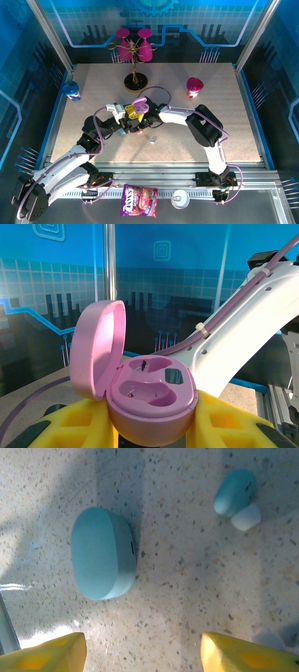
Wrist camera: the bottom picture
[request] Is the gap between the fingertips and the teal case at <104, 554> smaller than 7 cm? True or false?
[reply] true
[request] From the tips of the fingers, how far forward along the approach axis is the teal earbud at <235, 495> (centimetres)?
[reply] 2.3
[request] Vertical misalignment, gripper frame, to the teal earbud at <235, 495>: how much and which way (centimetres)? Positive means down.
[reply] -6.4
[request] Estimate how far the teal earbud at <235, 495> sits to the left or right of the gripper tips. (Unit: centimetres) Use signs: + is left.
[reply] -4.1
